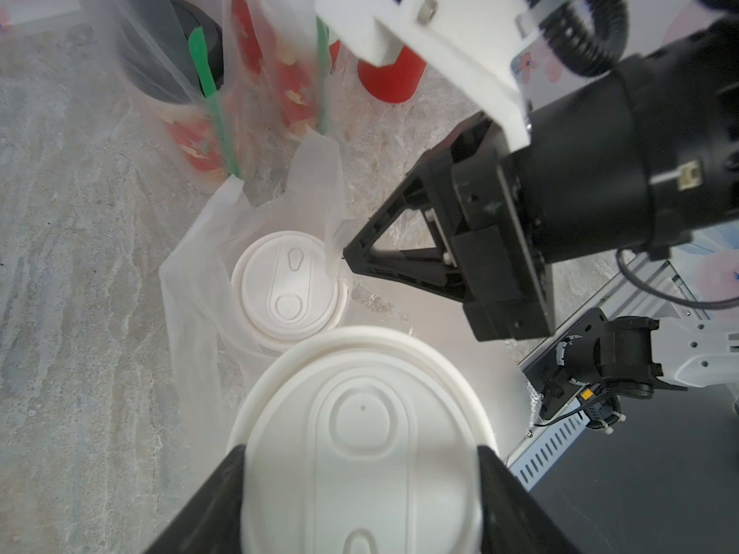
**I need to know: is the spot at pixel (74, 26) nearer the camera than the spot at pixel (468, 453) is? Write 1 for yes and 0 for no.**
0

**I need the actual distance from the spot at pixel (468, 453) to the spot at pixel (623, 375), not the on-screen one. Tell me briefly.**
It's about 401 mm.

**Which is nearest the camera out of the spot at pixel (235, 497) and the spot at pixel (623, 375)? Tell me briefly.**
I'd say the spot at pixel (235, 497).

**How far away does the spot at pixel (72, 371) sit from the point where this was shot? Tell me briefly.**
Around 335 mm.

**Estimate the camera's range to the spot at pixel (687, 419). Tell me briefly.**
Maybe 514 mm.

